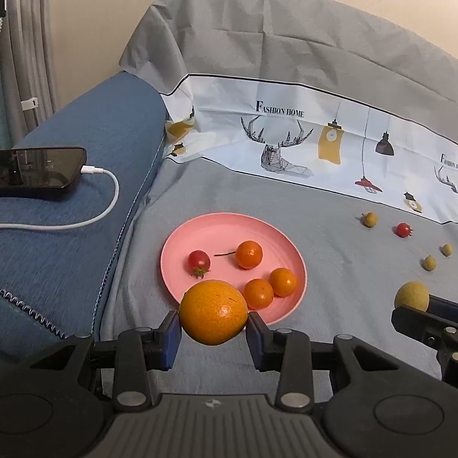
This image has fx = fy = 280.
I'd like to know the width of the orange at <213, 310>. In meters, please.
I'd estimate 0.035 m.
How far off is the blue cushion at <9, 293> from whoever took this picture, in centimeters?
That's 17.1 cm.
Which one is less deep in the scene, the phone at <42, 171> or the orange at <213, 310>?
Closer: the orange
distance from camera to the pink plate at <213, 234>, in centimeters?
It's 42.6 cm away.
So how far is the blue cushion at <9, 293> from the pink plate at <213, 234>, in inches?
Approximately 12.0 in.
